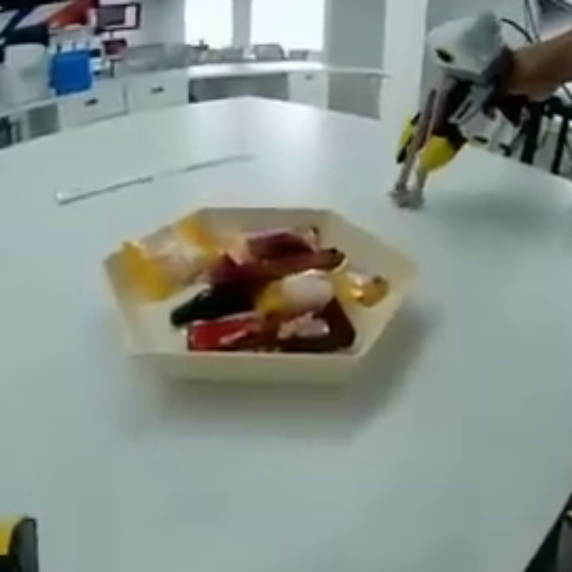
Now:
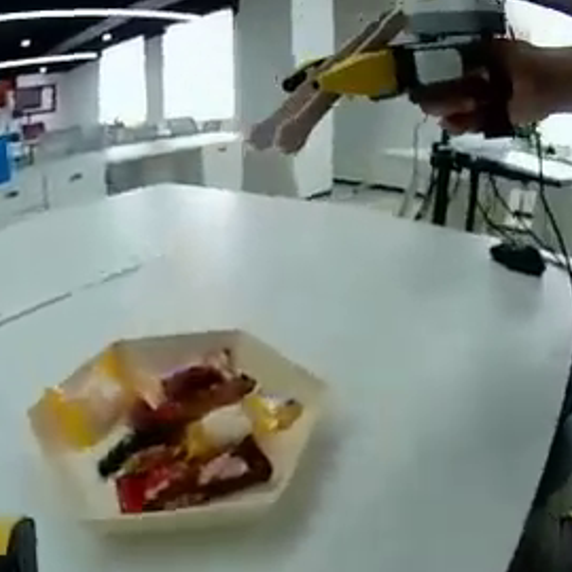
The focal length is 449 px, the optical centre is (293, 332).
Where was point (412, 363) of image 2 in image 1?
[497, 271]
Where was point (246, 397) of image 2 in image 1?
[333, 270]
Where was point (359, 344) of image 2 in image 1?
[445, 247]
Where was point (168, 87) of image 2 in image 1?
[256, 14]
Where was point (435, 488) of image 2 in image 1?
[516, 384]
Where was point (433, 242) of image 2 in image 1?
[520, 177]
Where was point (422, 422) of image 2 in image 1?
[505, 324]
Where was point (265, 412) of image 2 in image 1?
[352, 284]
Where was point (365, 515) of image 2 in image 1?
[445, 397]
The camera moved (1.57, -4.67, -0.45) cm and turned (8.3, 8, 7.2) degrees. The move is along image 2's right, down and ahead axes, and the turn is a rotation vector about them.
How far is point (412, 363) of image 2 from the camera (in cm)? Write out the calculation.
Same point in image 1: (497, 271)
Lens distortion: too large to triangulate
Depth by eye ≈ 40.3 cm
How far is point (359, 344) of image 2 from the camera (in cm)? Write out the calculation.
Same point in image 1: (445, 247)
Lens distortion: too large to triangulate
Depth by eye ≈ 43.4 cm
